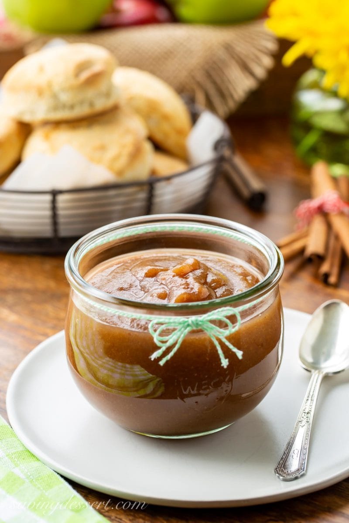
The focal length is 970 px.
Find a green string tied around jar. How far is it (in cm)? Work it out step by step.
Location: (196, 324)
Edges: (154, 337), (241, 323)
Size in the image = sqrt((241 - 154)^2 + (337 - 323)^2) = 88 px
Actual size ≈ 3.9 cm
Distance = focal length * actual size / size in the image = 970 * 3.9 / 88 = 43.0 cm
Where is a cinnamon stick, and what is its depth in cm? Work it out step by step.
Location: (316, 225)
Edges: (316, 257), (317, 162)
Size in the image = sqrt((317 - 316)^2 + (257 - 162)^2) = 95 px
Actual size ≈ 6.7 cm
Distance = focal length * actual size / size in the image = 970 * 6.7 / 95 = 68.4 cm
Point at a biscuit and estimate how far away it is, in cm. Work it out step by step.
Location: (100, 141)
Edges: (31, 133), (152, 149)
Size in the image = sqrt((152 - 31)^2 + (149 - 133)^2) = 122 px
Actual size ≈ 8.4 cm
Distance = focal length * actual size / size in the image = 970 * 8.4 / 122 = 66.8 cm
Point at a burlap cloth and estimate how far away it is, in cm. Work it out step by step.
Location: (193, 58)
Edges: (36, 39), (268, 68)
Size in the image = sqrt((268 - 36)^2 + (68 - 39)^2) = 234 px
Actual size ≈ 21.8 cm
Distance = focal length * actual size / size in the image = 970 * 21.8 / 234 = 90.4 cm
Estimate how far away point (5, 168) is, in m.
0.686
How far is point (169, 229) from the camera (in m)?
0.516
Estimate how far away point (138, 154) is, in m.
0.671
